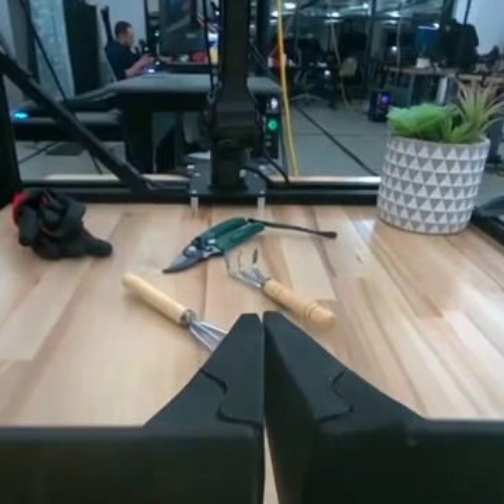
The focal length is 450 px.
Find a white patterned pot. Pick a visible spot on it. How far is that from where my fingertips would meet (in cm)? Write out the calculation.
Where the fingertips would meet: at (261, 332), depth: about 10.9 cm
White patterned pot: at (431, 170), depth: about 59.3 cm
Ahead = object depth - fingertip depth = 59.3 - 10.9 = 48.4 cm
Right of the fingertips: about 27.1 cm
Down from the fingertips: about -13.1 cm
Straight-line distance = sqrt(ahead^2 + right^2 + down^2) = sqrt(48.4^2 + 27.1^2 + (-13.1)^2) = 57.0 cm
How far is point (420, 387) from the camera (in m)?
0.343
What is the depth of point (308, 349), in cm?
8.3
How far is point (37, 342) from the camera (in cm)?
39.5
